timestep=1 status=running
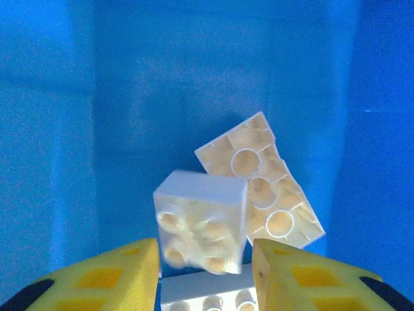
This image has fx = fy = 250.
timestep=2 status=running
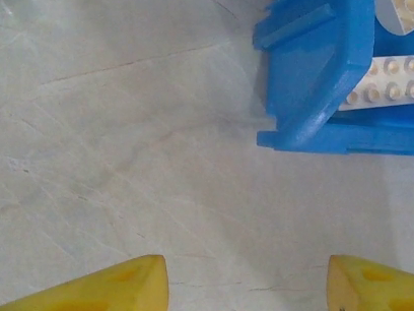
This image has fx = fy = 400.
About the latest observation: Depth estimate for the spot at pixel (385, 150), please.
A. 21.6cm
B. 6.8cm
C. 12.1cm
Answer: A.
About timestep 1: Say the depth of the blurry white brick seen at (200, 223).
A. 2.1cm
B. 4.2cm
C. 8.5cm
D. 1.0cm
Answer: C.
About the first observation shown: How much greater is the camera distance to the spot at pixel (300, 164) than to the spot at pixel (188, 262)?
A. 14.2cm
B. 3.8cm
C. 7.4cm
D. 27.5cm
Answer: B.
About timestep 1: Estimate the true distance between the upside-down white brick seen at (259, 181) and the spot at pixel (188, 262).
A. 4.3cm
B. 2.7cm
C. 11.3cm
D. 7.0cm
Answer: A.
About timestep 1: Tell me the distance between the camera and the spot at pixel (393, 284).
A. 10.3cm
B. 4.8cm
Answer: A.
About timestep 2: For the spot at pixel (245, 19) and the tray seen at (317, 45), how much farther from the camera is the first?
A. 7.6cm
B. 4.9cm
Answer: A.
